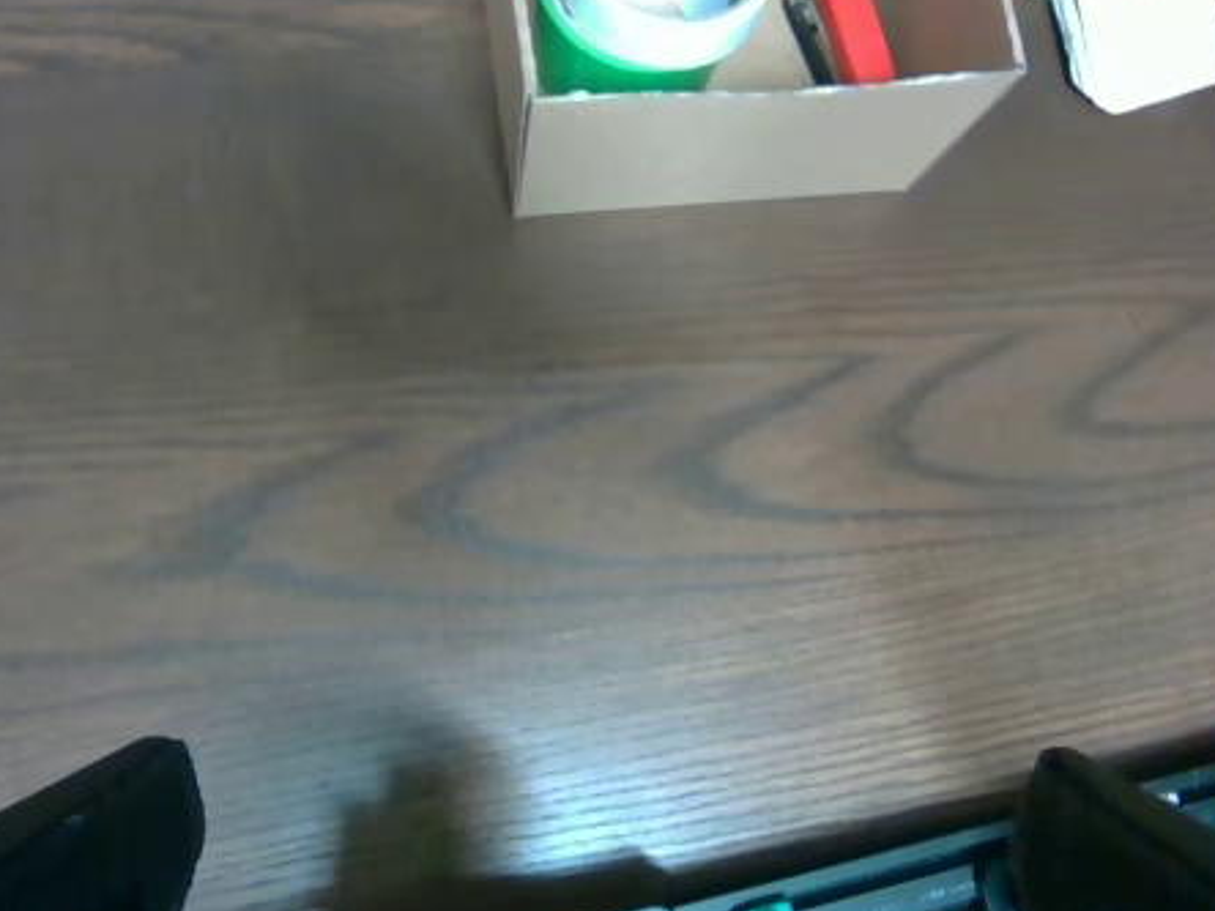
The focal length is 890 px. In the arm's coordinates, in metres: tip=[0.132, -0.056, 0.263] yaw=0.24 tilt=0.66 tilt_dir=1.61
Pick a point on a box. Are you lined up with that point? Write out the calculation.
Box: at (611, 149)
Where the gripper would land, going straight down: (496, 680)
Offset right in the image ≈ 0.034 m
Offset up in the image ≈ 0.203 m
Image right, in the arm's axes = (cos(yaw), sin(yaw)) = (cos(0.24), sin(0.24)) = (0.971, 0.238)
Image up, in the arm's axes = (-sin(yaw), cos(yaw)) = (-0.238, 0.971)
Move = offset right · image right + offset up · image up = 0.034 · (0.971, 0.238) + 0.203 · (-0.238, 0.971) = (-0.015, 0.205) m
Goal = tip + move = (0.132, -0.056) + (-0.015, 0.205) = (0.117, 0.149) m
Length of the move = √((-0.015)² + 0.205²) = 0.206 m
Lined up (within 0.02 m)? 0.206 ≥ 0.02, so no
